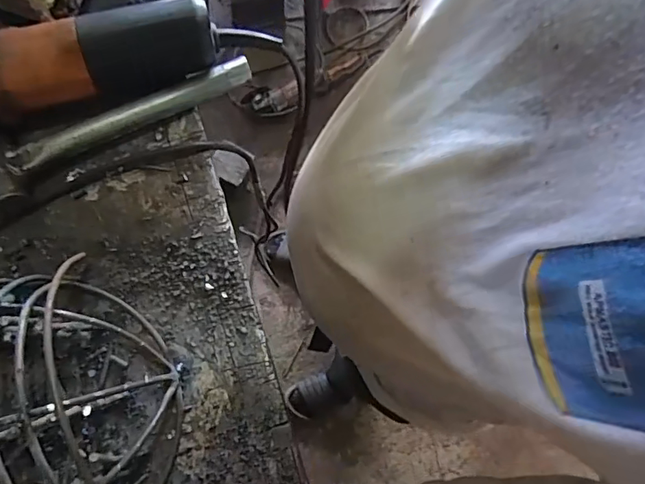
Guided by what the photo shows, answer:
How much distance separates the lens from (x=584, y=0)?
0.648ft

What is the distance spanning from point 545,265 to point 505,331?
0.039 m

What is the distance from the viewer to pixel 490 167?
0.807 ft

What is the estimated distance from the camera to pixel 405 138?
11.37 inches

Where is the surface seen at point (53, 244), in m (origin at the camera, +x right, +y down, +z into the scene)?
(-0.234, 0.003, 0.394)

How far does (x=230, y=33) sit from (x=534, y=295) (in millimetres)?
346

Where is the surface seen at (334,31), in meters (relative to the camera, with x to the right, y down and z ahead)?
(0.024, -0.617, 1.501)

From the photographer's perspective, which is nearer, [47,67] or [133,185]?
[47,67]

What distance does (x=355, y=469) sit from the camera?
122.7 cm

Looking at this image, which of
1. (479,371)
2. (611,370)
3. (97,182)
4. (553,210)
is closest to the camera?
(611,370)

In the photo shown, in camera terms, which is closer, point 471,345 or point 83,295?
point 471,345

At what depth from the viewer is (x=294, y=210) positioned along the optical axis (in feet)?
1.243

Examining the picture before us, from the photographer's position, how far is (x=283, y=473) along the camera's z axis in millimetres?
360

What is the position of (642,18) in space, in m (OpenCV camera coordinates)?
(0.105, -0.073, 0.182)

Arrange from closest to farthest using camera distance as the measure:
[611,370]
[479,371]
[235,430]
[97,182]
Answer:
[611,370] → [479,371] → [235,430] → [97,182]

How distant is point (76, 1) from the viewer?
430mm

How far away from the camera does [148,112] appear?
16.21 inches

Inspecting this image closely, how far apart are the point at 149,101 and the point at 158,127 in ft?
0.083

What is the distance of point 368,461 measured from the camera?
123.7 centimetres

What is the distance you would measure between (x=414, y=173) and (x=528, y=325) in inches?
3.87

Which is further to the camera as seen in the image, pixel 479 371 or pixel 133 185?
pixel 133 185

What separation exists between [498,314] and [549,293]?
0.100ft

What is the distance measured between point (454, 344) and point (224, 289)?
20.3 cm
